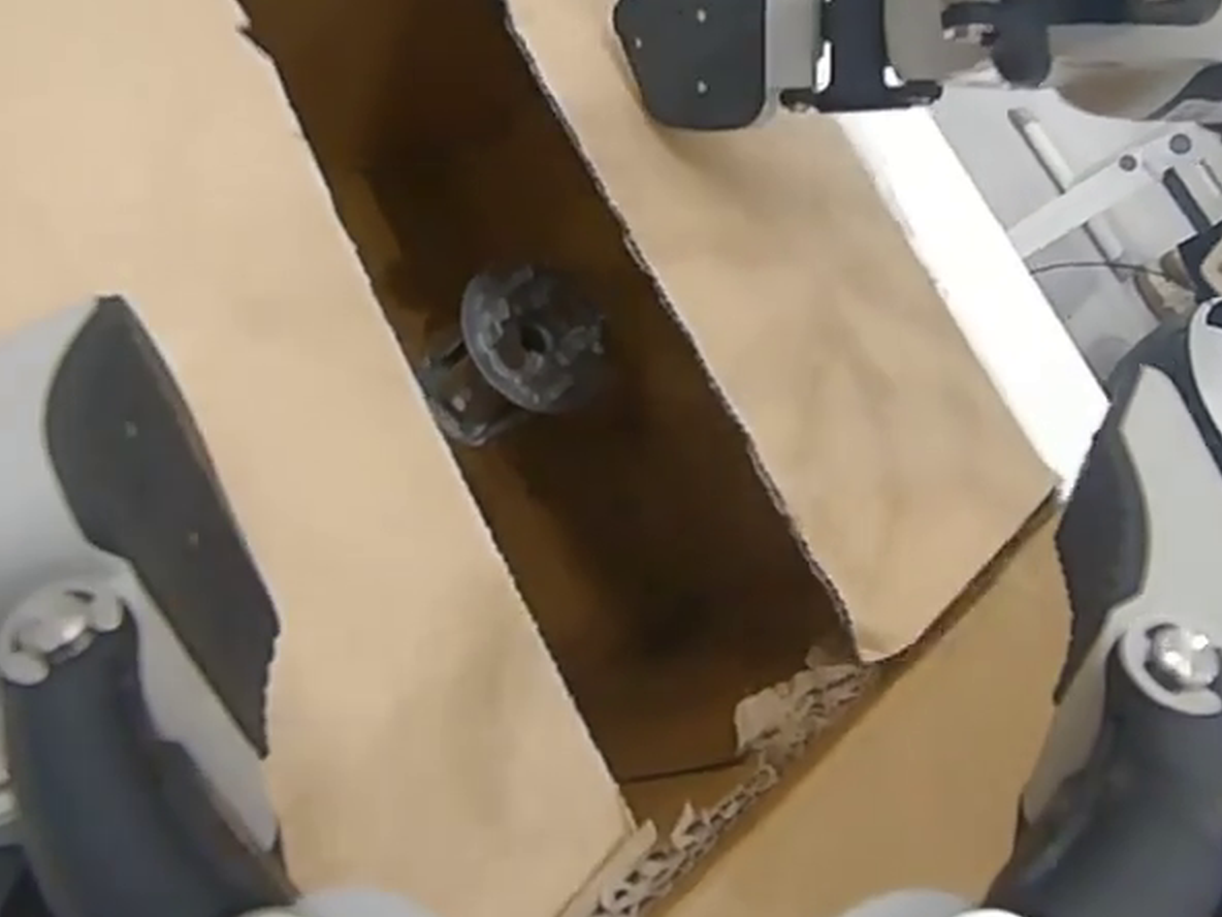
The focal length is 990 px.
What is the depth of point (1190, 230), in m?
2.83
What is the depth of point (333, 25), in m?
0.29
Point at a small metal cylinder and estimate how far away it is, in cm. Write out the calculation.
Pixel: (523, 350)
Edge pixels: (483, 275), (536, 416)
Apparent size = √((536 - 483)² + (416 - 275)²) = 151 px
Actual size ≈ 5.2 cm
Distance = focal length · actual size / apparent size = 990 · 5.2 / 151 = 34.1 cm
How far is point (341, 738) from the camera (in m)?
0.16
